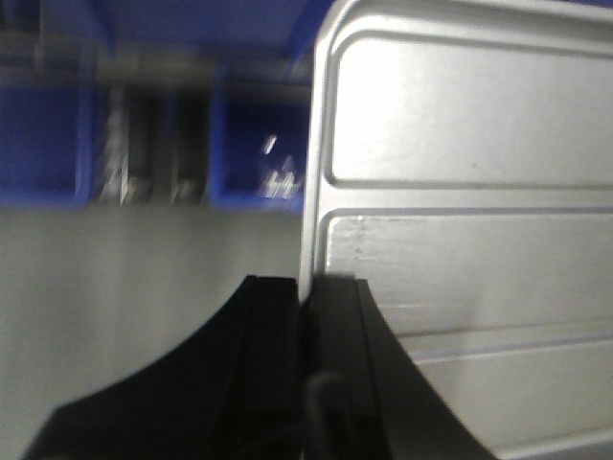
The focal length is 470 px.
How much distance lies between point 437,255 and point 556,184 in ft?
0.147

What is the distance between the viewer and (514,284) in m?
0.151

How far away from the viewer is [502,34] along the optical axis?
0.446 feet

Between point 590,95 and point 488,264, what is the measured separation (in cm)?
6.0

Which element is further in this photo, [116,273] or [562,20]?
[116,273]

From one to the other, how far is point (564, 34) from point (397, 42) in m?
0.056

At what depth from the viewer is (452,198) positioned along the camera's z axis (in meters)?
0.137

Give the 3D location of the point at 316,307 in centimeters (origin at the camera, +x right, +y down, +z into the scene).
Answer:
(0.5, 2.2, 10.4)

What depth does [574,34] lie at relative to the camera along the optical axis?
0.144m

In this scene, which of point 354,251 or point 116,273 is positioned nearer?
point 354,251

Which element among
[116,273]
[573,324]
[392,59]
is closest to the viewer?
[392,59]

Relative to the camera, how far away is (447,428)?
0.065 metres

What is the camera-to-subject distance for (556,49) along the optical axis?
0.465 feet

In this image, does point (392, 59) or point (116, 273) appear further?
point (116, 273)

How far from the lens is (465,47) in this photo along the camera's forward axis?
0.431 feet

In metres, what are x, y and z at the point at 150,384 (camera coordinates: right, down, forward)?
(-0.021, 0.025, 0.069)

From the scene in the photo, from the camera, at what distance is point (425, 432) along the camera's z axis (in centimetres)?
6.4

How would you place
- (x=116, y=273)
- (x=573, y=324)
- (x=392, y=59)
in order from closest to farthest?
1. (x=392, y=59)
2. (x=573, y=324)
3. (x=116, y=273)

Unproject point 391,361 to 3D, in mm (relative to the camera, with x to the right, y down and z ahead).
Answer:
(17, 26, 83)

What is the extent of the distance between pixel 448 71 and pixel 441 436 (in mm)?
97

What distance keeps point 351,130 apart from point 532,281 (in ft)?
0.261

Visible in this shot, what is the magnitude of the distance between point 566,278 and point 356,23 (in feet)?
0.351

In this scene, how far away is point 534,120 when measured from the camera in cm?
13.8
